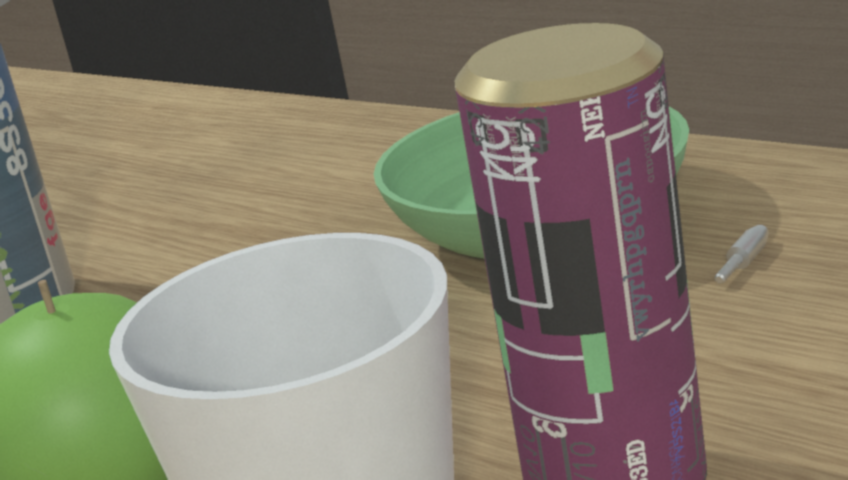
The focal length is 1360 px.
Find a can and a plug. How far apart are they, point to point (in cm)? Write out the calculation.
Can: pixel (585, 252), depth ≈ 33.6 cm
Plug: pixel (743, 251), depth ≈ 50.3 cm
Gap in the image plane ≈ 7.9 cm
Depth gap = 50.3 − 33.6 = 16.7 cm
Total distance = √(gap in the image plane² + depth gap²) = √(7.9² + 16.7²) = 18.5 cm
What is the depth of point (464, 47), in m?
3.545
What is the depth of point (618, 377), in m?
0.351
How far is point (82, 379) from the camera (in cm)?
39.0
